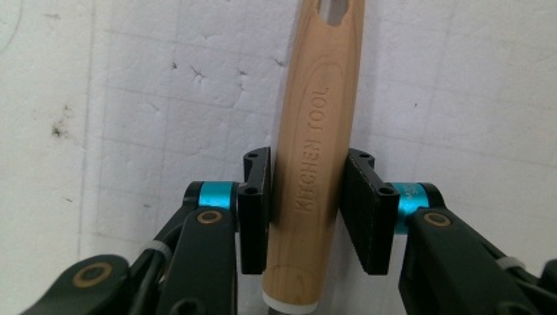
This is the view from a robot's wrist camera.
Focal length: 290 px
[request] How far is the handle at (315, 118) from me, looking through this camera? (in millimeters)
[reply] 80 mm
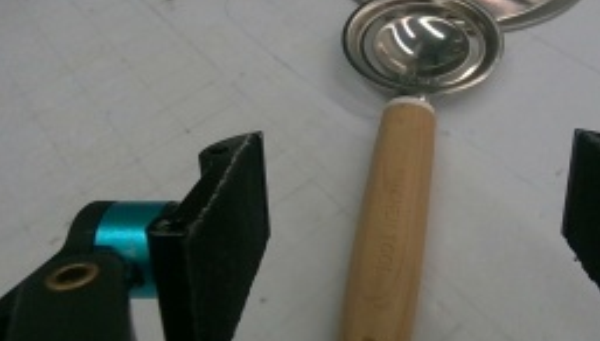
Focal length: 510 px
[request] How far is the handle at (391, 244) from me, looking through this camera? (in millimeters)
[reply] 162 mm
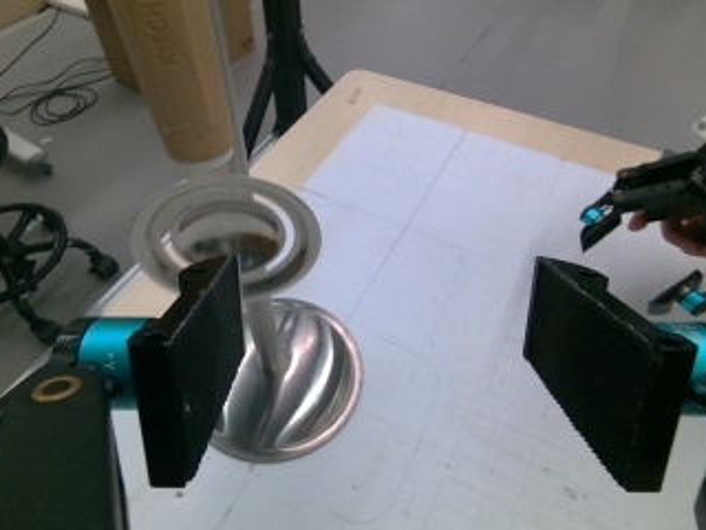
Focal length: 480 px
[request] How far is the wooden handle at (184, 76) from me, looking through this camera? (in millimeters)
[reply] 185 mm
